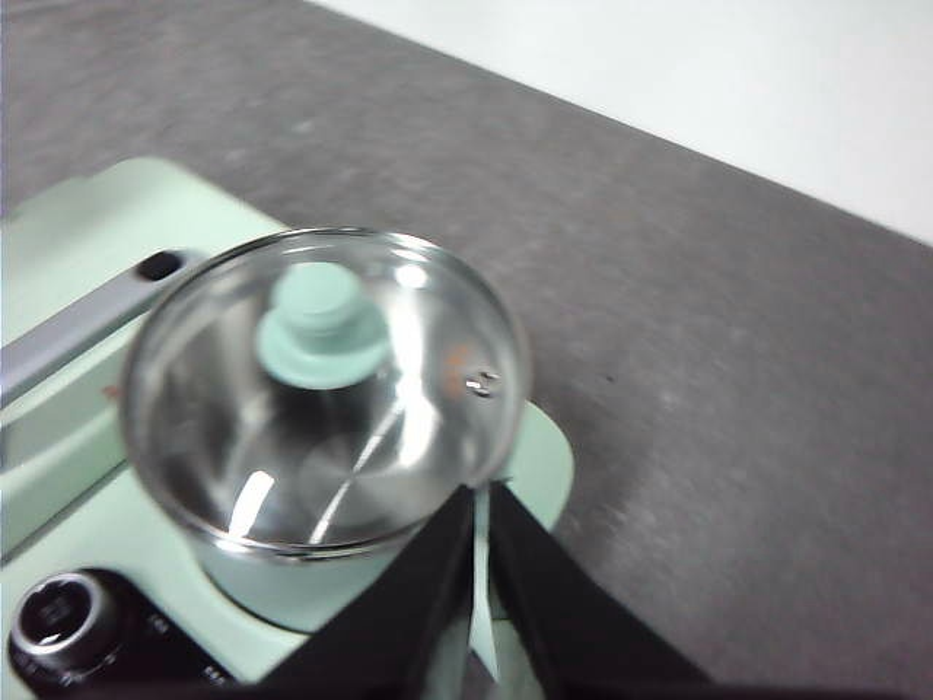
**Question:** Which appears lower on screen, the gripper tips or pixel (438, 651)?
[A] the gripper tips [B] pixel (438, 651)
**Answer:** B

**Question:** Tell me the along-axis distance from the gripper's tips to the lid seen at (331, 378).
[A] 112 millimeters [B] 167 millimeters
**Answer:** A

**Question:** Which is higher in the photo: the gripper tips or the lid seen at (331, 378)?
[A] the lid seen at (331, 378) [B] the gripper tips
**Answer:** A

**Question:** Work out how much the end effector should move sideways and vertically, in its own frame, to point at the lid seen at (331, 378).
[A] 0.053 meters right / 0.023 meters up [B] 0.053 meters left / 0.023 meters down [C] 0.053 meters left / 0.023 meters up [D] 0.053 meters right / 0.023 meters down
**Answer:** B

